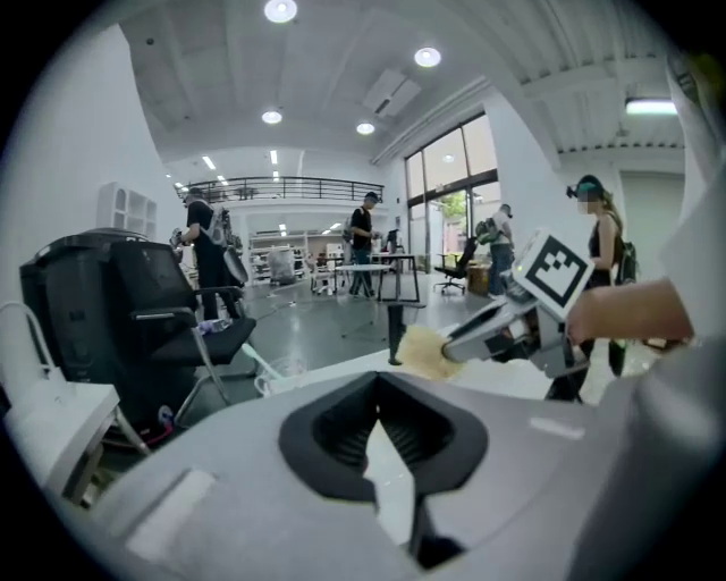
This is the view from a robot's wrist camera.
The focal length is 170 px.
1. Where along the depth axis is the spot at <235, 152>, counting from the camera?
402 cm
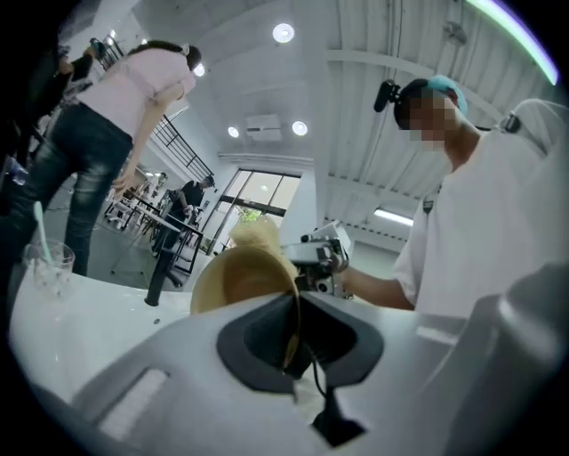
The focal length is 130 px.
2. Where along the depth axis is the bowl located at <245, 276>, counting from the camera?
13 cm
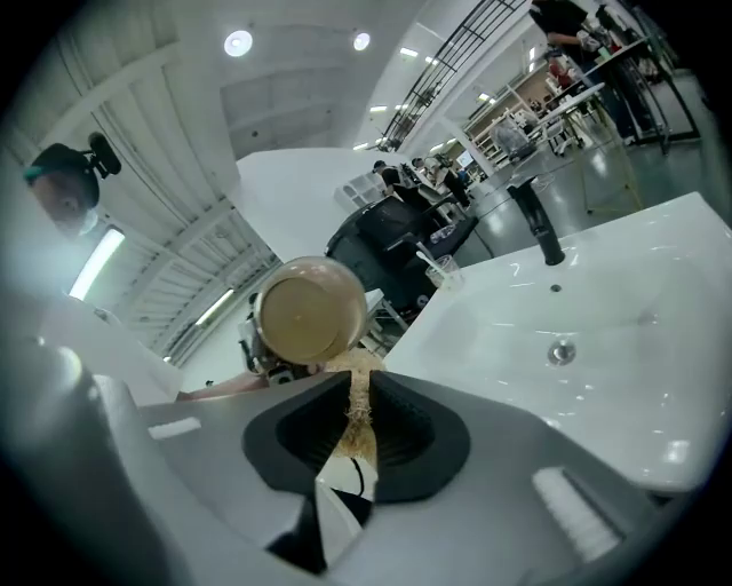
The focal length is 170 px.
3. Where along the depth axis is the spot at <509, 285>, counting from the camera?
31 cm
